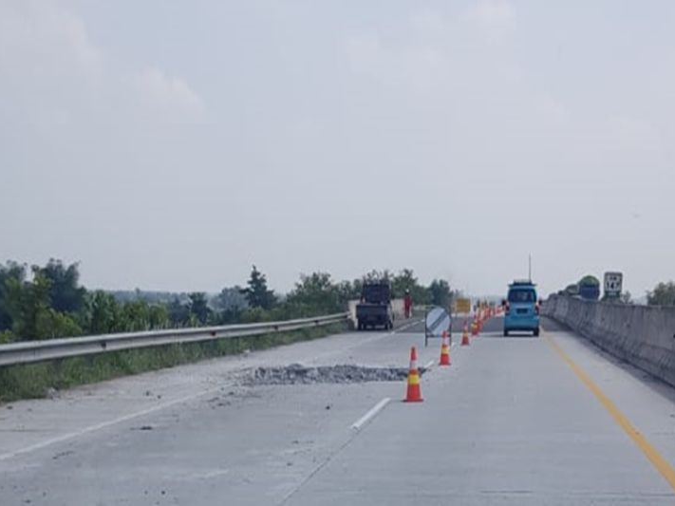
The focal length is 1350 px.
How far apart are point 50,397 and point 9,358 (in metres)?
1.25

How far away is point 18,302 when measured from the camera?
33085 mm

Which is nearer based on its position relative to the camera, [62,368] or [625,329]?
[62,368]

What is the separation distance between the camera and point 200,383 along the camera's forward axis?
28.1 meters

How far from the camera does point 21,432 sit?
59.2 ft

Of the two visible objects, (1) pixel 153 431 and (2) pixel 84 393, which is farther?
(2) pixel 84 393

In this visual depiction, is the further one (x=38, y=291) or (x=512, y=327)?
(x=512, y=327)

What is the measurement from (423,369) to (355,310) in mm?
35808

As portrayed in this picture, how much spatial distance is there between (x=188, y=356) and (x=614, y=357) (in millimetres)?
12704

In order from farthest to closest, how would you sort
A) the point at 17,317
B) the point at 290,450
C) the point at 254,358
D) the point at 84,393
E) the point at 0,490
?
1. the point at 254,358
2. the point at 17,317
3. the point at 84,393
4. the point at 290,450
5. the point at 0,490

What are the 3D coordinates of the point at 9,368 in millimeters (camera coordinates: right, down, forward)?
(-5708, 2018, 23492)

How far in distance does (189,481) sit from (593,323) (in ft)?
137

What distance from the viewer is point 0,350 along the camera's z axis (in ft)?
73.3

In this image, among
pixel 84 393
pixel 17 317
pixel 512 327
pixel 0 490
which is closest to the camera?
pixel 0 490

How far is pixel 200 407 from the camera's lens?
22.1 meters

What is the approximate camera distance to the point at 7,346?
22631mm

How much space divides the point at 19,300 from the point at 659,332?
15529 mm

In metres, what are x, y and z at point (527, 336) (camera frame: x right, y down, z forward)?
(7.94, 3.50, 56.26)

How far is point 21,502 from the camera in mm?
12152

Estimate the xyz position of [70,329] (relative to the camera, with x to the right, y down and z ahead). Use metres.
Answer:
(-6.40, 1.85, 32.36)

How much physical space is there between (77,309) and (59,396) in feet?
81.0

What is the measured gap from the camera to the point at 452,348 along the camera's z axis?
43976 millimetres

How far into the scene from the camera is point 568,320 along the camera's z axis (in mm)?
72044
